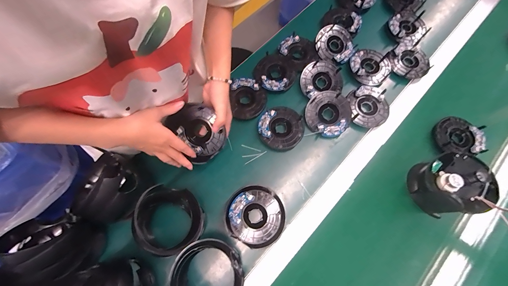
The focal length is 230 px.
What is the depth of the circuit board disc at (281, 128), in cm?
51.4
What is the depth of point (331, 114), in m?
0.514
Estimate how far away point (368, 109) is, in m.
0.521
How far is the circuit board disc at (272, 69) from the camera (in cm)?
55.6
